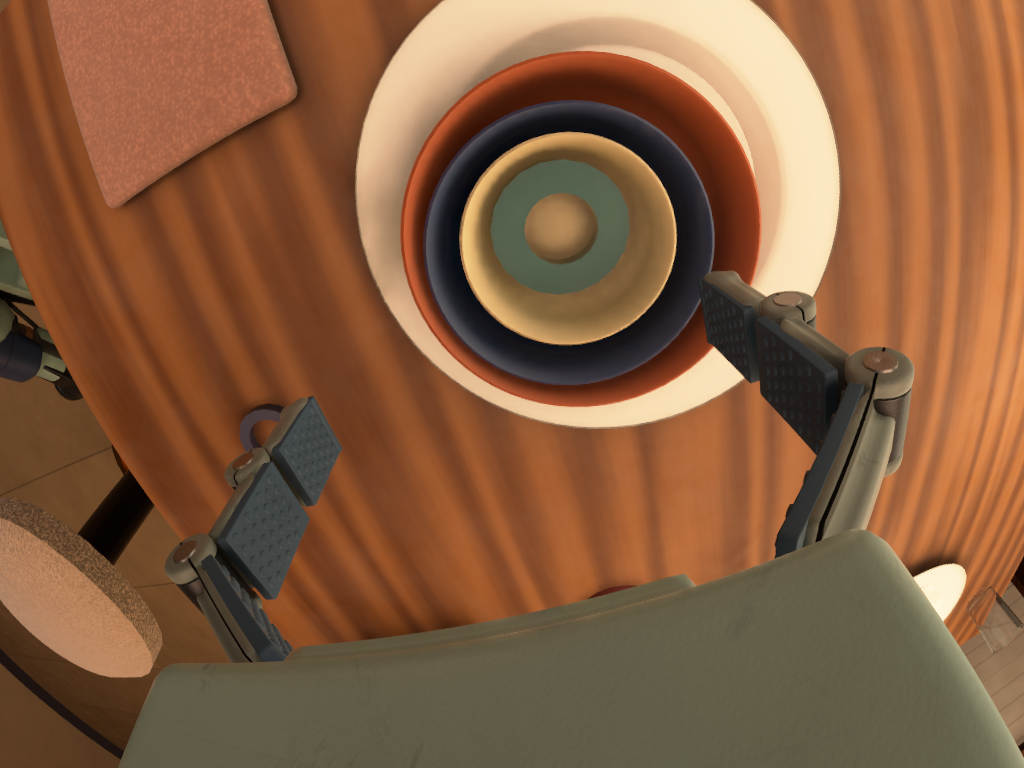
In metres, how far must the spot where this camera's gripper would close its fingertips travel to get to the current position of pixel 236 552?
0.103

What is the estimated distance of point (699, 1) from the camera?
0.653 ft

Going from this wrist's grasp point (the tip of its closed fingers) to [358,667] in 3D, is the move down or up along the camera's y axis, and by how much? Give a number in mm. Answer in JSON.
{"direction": "down", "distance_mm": 36}

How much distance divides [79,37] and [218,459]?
31.8 centimetres

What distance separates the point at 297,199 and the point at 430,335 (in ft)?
0.365

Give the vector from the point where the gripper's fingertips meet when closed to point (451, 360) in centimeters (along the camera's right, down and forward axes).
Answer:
(-3.3, -0.8, 11.9)

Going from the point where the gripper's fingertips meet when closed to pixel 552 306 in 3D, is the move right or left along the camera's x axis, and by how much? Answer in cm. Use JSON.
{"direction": "right", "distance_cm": 2.2}

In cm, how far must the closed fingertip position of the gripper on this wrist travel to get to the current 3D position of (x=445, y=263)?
9.0

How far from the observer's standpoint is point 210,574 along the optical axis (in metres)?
0.096

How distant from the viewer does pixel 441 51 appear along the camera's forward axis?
8.34 inches

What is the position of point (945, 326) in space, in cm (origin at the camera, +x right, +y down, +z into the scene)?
(35.5, -4.7, 30.7)

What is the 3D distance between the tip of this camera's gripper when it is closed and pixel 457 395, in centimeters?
15.3

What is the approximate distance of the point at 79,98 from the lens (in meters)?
0.197

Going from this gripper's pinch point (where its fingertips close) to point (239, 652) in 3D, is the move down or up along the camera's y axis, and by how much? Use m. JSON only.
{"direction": "down", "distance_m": 0.059}

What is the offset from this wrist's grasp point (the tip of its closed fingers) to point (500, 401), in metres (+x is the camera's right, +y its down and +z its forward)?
(-0.005, 0.016, 0.132)

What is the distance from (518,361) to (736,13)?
0.225 meters

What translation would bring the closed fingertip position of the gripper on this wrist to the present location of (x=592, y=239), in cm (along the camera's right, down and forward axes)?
(4.1, -6.6, 7.2)

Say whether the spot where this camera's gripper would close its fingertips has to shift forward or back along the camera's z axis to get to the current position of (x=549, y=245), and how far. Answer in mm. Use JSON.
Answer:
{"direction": "forward", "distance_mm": 82}

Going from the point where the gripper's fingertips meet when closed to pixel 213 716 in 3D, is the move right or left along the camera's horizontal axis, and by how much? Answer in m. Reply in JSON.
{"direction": "left", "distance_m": 0.033}

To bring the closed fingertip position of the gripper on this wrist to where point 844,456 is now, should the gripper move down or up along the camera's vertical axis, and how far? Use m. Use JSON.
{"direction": "down", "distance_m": 0.018}
